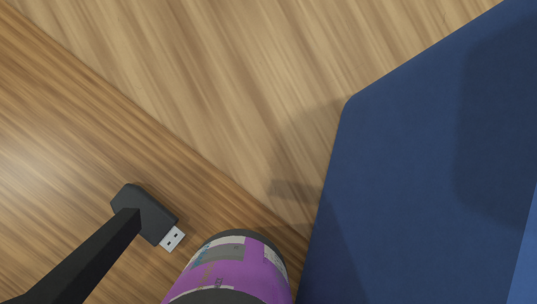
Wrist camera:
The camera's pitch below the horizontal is 89 deg.
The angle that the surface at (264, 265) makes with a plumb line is 0 deg.
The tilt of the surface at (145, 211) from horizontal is 0 deg.
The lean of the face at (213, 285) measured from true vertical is 1 deg.
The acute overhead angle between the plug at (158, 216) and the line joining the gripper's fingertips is 39 deg.
